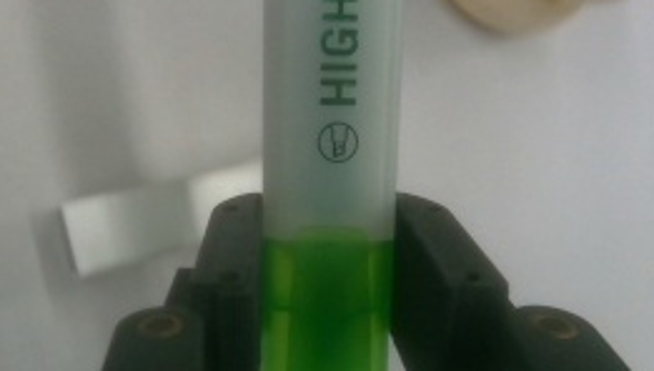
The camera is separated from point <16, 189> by 0.141 m.
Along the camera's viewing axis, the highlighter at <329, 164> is 0.082 m out.
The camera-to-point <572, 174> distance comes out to 0.277 m.
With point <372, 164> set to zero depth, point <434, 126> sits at 0.147 m.
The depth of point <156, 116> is 0.165 m.
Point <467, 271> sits 0.075 m from the camera.
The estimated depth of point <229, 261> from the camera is 0.075 m.
